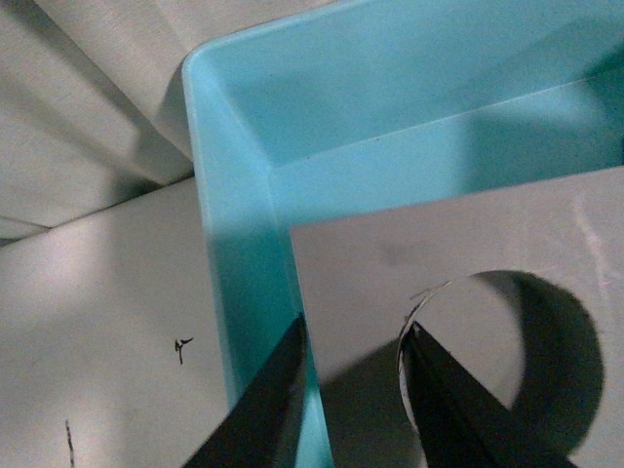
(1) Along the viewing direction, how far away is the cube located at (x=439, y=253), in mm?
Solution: about 94 mm
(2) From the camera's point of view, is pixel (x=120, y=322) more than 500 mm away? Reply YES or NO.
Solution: NO
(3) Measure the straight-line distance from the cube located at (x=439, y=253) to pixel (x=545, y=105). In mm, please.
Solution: about 214 mm
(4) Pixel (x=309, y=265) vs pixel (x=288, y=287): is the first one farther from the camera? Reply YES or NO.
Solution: NO
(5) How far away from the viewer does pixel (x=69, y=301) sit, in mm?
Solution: about 260 mm
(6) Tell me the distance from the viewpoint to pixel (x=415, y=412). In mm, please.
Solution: about 90 mm
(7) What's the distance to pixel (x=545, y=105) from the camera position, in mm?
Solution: about 247 mm
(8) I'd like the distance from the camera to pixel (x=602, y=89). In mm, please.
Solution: about 245 mm
